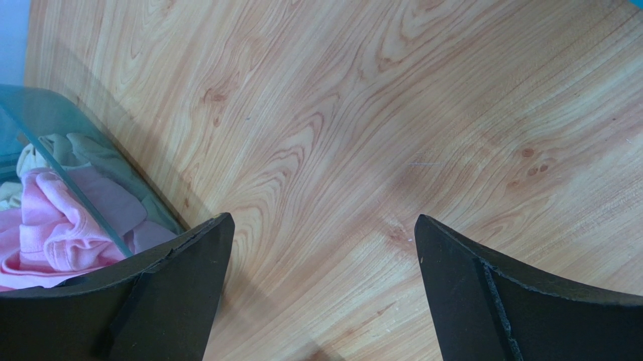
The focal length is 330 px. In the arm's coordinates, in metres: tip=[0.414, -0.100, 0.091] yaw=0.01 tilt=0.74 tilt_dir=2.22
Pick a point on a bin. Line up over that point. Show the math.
Bin: at (45, 143)
Where the gripper would land: (382, 180)
Error right in the picture ≈ -0.261 m
Error up in the picture ≈ 0.013 m
Picture right, in the arm's axes = (cos(yaw), sin(yaw)) = (cos(0.01), sin(0.01)) = (1.000, 0.010)
Picture up, in the arm's axes = (-sin(yaw), cos(yaw)) = (-0.010, 1.000)
Move = error right * picture right + error up * picture up = -0.261 * (1.000, 0.010) + 0.013 * (-0.010, 1.000) = (-0.261, 0.010) m
Target = tip + move = (0.414, -0.100) + (-0.261, 0.010) = (0.153, -0.090) m
Length of the move = sqrt((-0.261)^2 + 0.010^2) = 0.261 m
Lined up before the move (within 0.02 m)? 0.261 >= 0.02, so no
